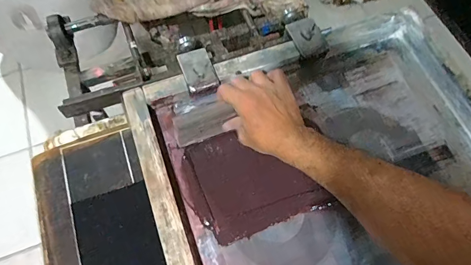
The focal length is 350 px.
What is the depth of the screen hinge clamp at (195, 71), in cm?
60.2
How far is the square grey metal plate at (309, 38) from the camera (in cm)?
62.9
